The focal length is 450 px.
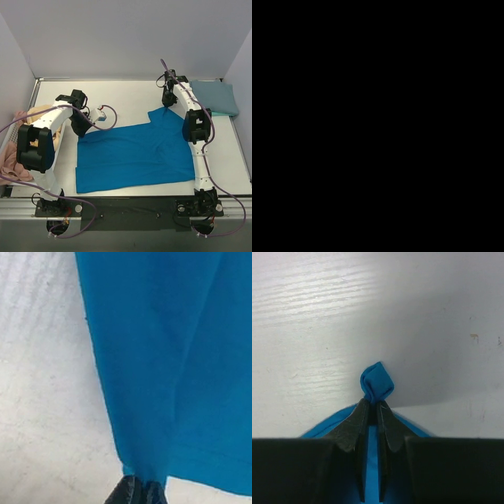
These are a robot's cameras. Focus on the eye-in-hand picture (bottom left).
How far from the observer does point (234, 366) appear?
0.190 metres

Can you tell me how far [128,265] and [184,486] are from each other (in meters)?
0.115

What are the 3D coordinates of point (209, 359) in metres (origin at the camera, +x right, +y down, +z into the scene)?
(0.035, -0.007, 0.189)

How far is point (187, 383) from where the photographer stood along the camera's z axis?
194 mm

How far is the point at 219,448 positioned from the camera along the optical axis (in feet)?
0.693

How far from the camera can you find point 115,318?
16.8 cm

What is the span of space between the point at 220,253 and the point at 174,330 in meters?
0.032

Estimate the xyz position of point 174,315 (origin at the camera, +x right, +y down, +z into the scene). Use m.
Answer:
(0.019, -0.024, 0.176)

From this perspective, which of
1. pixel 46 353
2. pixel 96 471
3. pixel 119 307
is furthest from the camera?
pixel 96 471

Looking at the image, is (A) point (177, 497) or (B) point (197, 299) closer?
(B) point (197, 299)

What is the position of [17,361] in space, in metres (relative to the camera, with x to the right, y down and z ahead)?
(-0.044, -0.006, 0.191)

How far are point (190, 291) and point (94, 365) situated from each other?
0.050 m

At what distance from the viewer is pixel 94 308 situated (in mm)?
165

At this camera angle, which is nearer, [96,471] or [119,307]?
[119,307]

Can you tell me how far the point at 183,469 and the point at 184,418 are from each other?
30 mm

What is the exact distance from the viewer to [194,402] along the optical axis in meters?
0.199

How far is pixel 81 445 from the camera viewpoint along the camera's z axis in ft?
0.695

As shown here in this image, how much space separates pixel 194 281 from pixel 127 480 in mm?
80

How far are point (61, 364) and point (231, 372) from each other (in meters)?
0.071

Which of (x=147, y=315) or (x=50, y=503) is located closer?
(x=147, y=315)

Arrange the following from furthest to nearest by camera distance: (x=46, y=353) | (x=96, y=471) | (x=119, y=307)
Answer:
(x=96, y=471), (x=46, y=353), (x=119, y=307)

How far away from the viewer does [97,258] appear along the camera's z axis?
0.527 feet

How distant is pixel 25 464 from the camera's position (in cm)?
21.7
